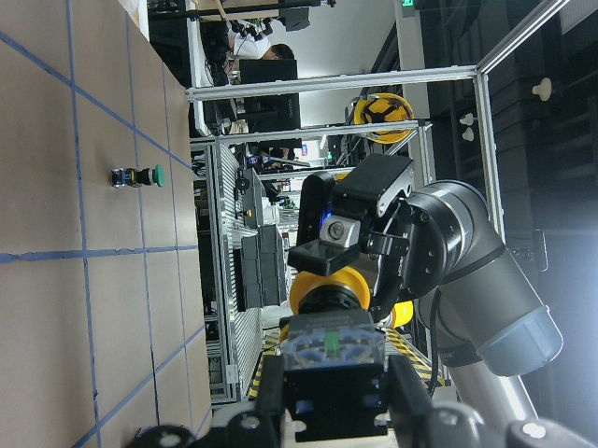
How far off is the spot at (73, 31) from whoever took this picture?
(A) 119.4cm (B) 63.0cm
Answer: (B)
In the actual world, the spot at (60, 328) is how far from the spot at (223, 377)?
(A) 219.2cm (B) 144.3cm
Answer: (B)
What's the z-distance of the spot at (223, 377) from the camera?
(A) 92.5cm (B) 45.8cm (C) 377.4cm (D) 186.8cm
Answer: (D)
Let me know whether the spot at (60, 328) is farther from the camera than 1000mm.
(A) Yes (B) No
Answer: (B)
